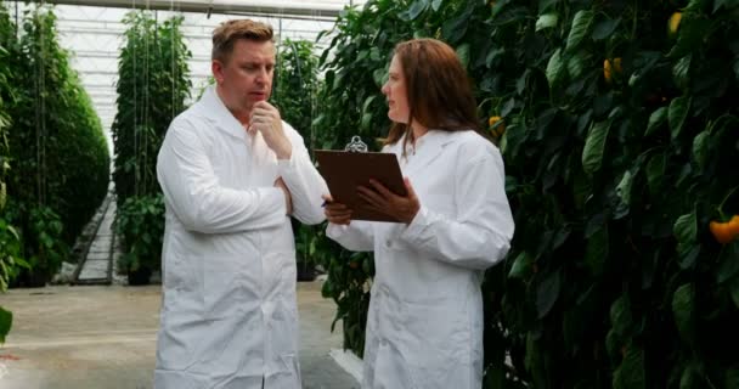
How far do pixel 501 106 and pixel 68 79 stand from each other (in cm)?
778

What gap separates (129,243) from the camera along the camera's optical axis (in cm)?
872

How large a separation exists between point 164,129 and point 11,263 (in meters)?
4.68

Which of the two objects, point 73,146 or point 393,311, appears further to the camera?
point 73,146

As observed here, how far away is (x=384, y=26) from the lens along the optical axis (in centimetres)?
338

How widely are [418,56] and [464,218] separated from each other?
349 mm

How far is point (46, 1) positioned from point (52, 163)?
1564mm

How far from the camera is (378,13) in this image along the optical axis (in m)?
3.58

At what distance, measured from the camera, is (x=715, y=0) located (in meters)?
1.54

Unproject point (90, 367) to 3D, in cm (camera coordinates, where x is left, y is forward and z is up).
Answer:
(148, 481, -92)

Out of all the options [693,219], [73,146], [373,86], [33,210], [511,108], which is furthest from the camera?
[73,146]

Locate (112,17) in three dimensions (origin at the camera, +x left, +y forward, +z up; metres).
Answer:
(3.92, 13.88, 2.70)

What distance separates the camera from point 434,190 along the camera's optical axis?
6.28ft

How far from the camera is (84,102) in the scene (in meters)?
11.7

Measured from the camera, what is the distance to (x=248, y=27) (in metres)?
2.07

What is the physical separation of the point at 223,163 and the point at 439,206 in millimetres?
553

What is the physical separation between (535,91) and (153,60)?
7493 millimetres

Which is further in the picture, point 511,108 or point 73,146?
point 73,146

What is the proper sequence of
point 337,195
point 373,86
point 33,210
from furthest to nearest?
point 33,210 → point 373,86 → point 337,195

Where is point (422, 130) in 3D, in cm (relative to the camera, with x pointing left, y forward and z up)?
(-11, 197, 14)

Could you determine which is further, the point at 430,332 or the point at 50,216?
the point at 50,216

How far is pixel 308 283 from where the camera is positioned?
8.55 m

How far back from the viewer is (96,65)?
17281 millimetres
